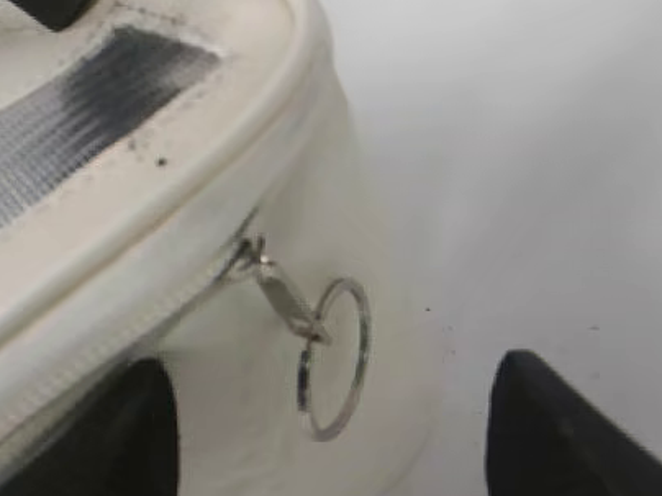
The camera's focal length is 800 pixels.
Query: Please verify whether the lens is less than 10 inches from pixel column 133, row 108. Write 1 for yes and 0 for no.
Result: 1
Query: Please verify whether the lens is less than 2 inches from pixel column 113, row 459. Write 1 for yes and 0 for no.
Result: 0
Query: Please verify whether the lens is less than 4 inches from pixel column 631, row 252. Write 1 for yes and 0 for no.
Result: 0
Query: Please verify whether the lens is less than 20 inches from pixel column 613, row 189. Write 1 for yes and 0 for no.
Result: 1
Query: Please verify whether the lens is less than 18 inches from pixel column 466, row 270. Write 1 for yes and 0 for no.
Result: 1
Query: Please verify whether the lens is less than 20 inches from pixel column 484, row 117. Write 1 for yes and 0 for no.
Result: 1
